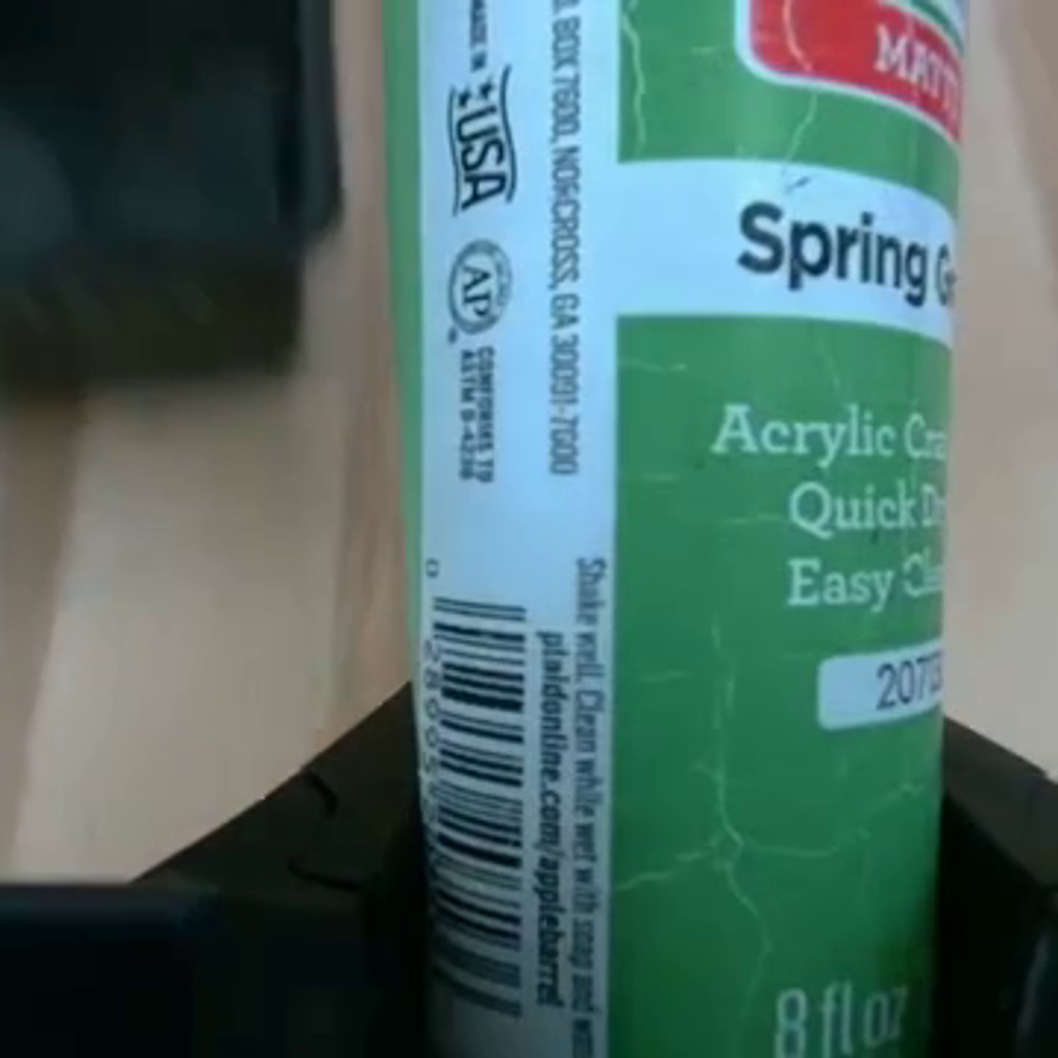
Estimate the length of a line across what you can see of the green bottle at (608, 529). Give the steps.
Actual size ~ 3.7 cm
Edge pixels: (412, 529), (941, 529)
Apparent size = 941 - 412 = 529 px
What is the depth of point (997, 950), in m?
0.064
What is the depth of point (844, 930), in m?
0.061
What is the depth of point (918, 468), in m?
0.063
